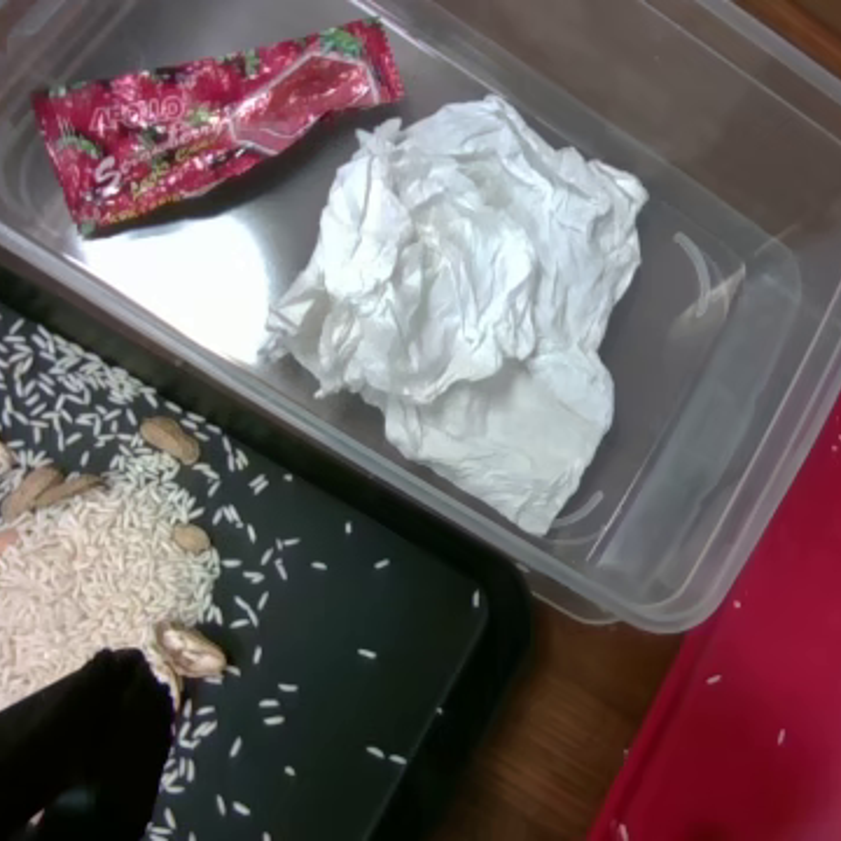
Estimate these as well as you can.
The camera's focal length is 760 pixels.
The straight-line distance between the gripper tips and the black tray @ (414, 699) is 21 centimeters.
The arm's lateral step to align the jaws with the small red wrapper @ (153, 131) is 14 centimeters left.
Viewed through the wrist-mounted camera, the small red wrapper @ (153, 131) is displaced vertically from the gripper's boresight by 5 centimeters up.
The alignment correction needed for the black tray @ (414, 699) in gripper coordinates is 4 centimeters left and 15 centimeters down.
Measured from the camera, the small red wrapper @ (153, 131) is 29 centimeters away.
